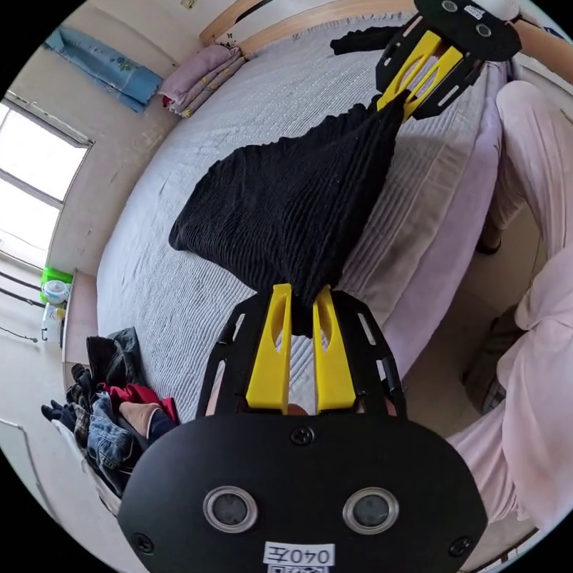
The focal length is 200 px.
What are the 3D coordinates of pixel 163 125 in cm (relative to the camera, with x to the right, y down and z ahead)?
(-108.9, -133.3, 118.8)

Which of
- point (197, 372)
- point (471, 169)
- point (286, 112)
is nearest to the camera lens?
point (471, 169)

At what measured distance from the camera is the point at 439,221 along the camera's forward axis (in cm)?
17.1

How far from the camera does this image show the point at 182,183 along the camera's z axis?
58.1cm

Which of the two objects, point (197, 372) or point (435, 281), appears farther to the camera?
point (197, 372)

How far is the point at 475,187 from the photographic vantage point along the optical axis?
0.152 m

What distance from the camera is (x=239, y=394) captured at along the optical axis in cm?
6.5

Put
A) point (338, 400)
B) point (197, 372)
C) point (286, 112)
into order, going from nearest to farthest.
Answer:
point (338, 400)
point (197, 372)
point (286, 112)

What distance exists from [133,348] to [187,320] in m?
0.298

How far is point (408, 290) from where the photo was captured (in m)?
0.179

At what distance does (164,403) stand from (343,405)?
44.1 centimetres

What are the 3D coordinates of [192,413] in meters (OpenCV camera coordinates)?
(-0.171, 0.224, 0.296)

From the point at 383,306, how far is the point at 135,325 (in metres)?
0.676

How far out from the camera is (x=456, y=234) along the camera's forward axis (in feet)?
0.531

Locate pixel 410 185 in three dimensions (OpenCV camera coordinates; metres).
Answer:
(0.146, -0.120, 0.191)

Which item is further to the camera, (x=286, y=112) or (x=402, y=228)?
(x=286, y=112)

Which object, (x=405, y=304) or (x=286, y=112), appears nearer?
(x=405, y=304)

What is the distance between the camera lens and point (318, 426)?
49 mm

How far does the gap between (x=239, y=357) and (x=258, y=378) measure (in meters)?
0.013

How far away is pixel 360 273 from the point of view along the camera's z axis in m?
0.207

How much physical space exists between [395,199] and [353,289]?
0.391 feet

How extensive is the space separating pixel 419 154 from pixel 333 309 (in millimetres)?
253

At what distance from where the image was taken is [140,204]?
2.998 ft
